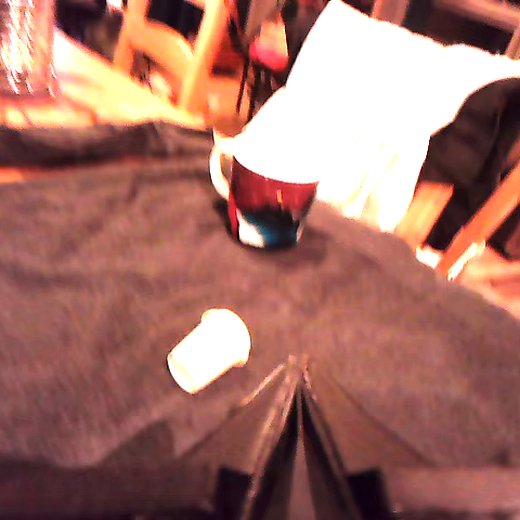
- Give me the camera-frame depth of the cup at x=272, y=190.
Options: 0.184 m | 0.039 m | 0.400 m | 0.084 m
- 0.400 m
